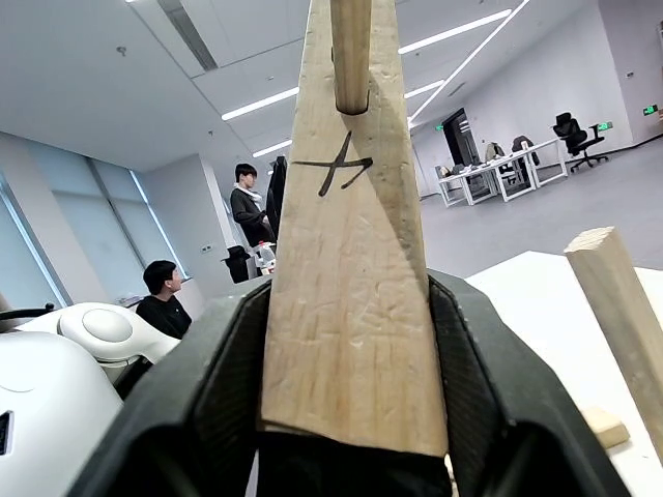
how far away is the point at x=321, y=92 from the camera in this shot
A. 3 centimetres B. 5 centimetres C. 10 centimetres
C.
Work out how far the point at x=620, y=326 is from the camera's viewpoint.
A. 8 centimetres B. 17 centimetres C. 4 centimetres
B.
At what distance from the camera does the point at x=584, y=400 appear?
A. 93 centimetres B. 36 centimetres C. 150 centimetres D. 58 centimetres
B.
From the camera's viewpoint, is the point at x=317, y=162 closer in than the point at x=62, y=454?
A. Yes B. No
A.
the point at x=316, y=147 or the point at x=393, y=404 nearer to camera
A. the point at x=393, y=404 B. the point at x=316, y=147
A.
Based on this photo, what's the distance between the point at x=317, y=162 and the point at x=321, y=92?
A. 3 centimetres B. 5 centimetres
A.
